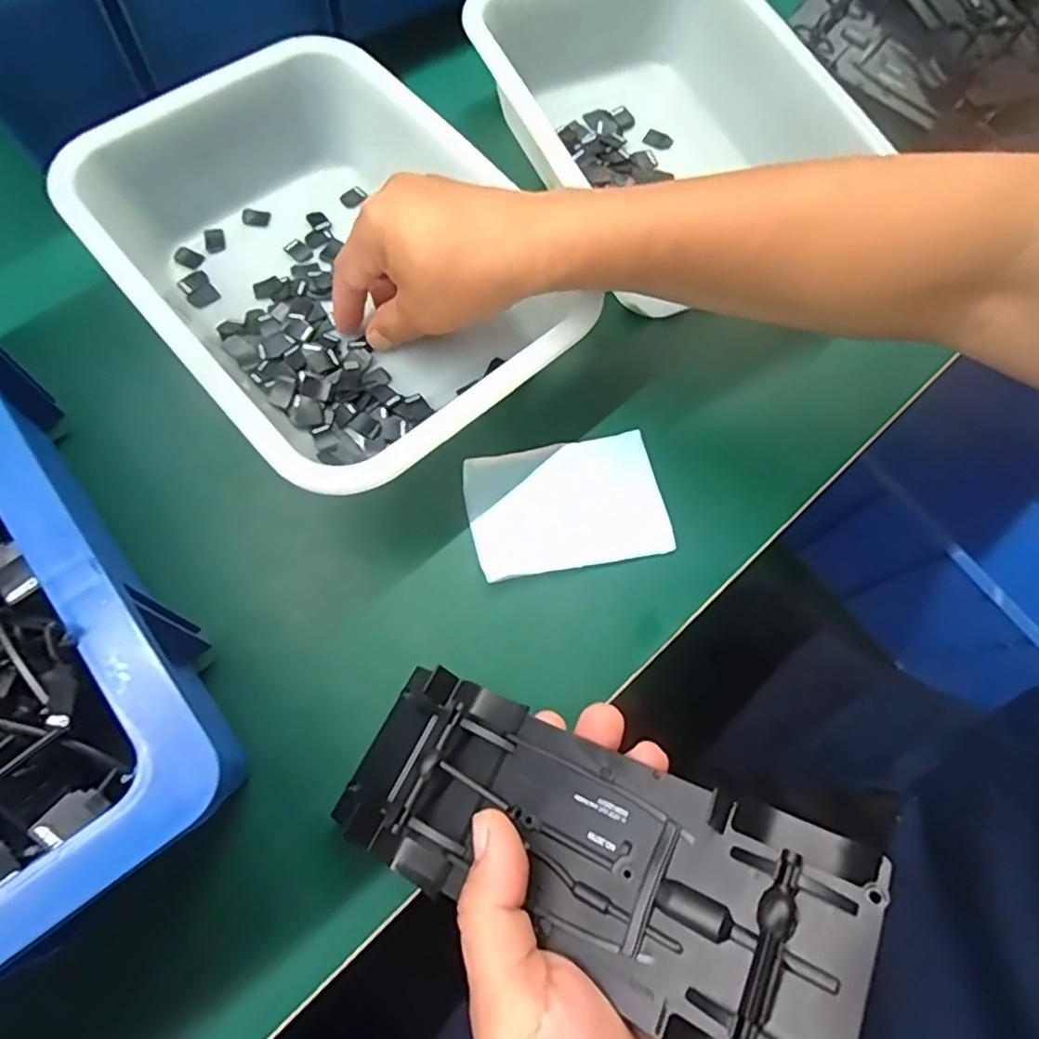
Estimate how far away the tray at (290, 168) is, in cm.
34.3
